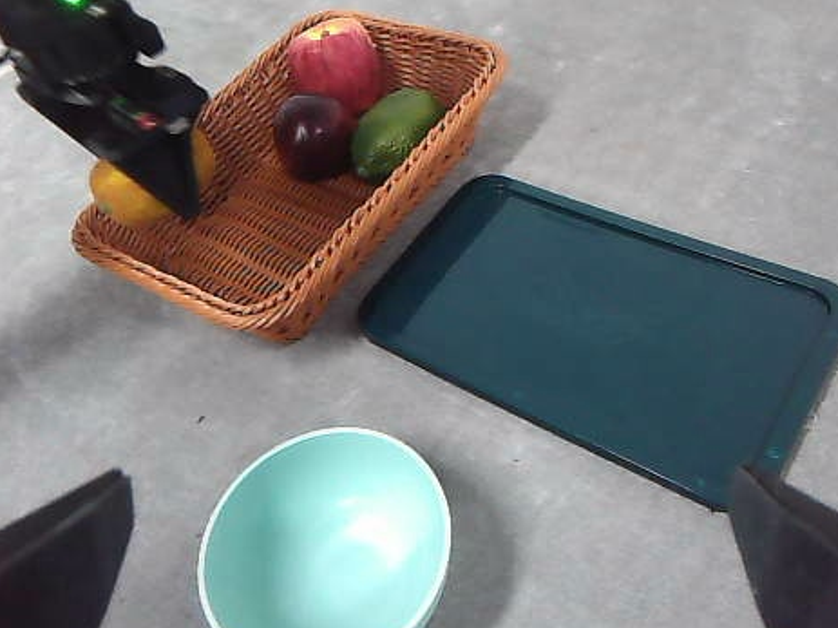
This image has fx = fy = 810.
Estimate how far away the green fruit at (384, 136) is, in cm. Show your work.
Physical size ≈ 7.6 cm
Endpoints: (353, 168), (429, 92)
Size in the image = √((429 − 353)² + (168 − 92)²) = 107 px
Distance from the camera = focal length × physical size / size in the image = 810 × 7.6 / 107 = 57.5 cm
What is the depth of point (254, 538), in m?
0.41
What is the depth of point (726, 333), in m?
0.47
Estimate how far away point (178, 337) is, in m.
0.55
